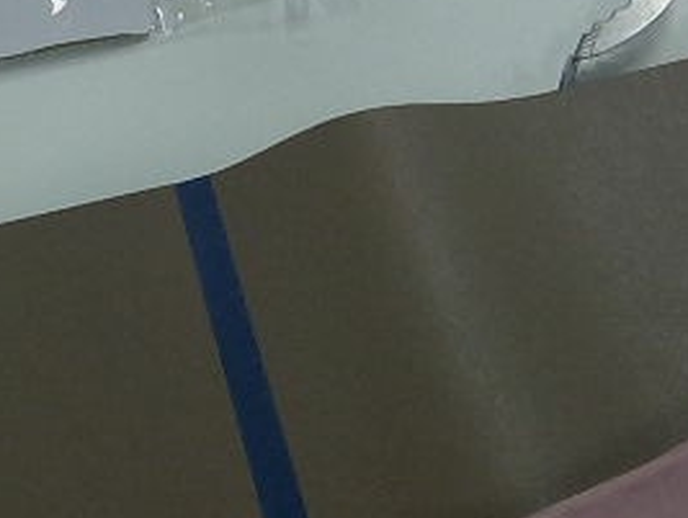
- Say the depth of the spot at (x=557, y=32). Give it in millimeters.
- 502 mm, roughly.
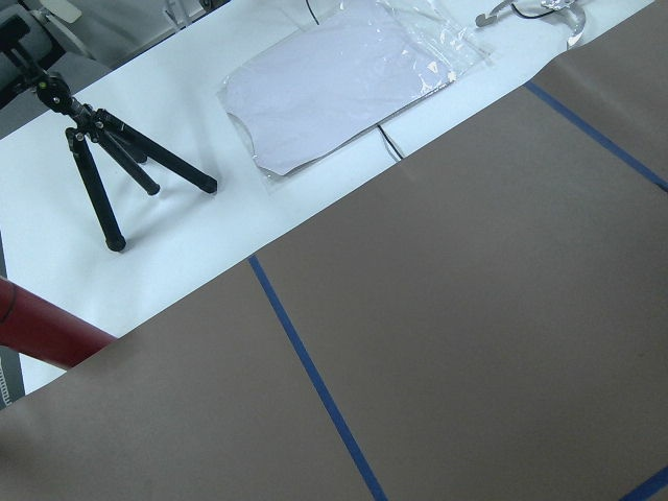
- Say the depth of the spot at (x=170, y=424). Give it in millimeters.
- 504 mm, roughly.
